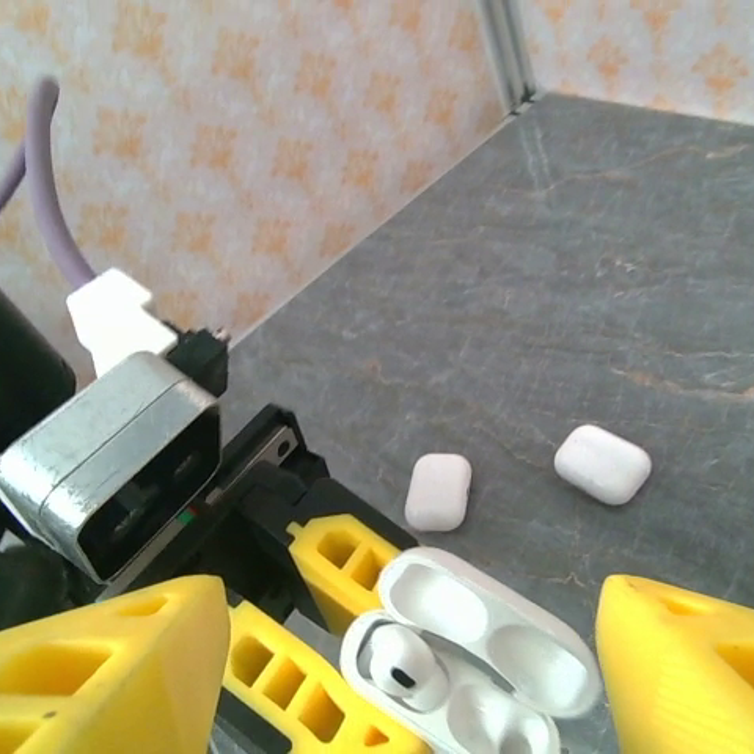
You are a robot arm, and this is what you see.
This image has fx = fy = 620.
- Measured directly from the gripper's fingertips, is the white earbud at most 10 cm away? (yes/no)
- yes
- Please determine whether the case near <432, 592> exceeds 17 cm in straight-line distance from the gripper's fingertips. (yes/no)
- no
